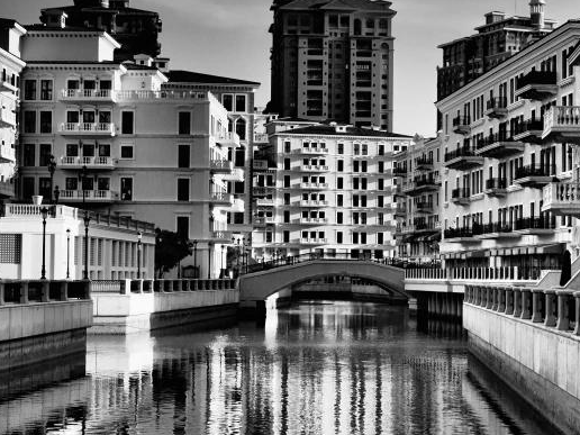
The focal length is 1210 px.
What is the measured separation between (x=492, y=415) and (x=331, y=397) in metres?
6.16

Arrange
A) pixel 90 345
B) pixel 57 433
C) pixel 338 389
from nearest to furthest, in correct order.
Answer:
pixel 57 433 → pixel 338 389 → pixel 90 345

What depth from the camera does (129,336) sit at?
216ft

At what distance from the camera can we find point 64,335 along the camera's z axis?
168 feet

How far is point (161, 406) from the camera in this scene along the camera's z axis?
115 feet

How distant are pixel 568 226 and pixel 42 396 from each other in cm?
4295

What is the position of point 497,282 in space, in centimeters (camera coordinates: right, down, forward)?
(1254, 394, 7262)

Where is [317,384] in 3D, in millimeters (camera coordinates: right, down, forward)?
(956, 5814, 41857)

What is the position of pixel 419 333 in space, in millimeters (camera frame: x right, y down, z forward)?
(8137, 7258, 75424)

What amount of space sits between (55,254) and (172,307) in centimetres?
818

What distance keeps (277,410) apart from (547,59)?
49.3 meters

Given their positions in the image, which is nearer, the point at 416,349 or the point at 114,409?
the point at 114,409

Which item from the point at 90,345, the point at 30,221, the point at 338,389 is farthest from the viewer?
the point at 30,221

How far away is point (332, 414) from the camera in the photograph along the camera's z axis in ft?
110

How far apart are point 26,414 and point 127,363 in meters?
17.1

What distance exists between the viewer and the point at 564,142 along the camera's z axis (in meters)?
63.1

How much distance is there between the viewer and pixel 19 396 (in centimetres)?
3610

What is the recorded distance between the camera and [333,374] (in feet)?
149

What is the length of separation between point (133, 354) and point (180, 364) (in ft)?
17.5

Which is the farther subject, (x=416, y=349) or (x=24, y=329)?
(x=416, y=349)

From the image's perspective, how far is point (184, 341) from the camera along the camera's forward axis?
6441 cm

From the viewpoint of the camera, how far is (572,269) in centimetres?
4962

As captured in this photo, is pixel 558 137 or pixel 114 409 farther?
pixel 558 137
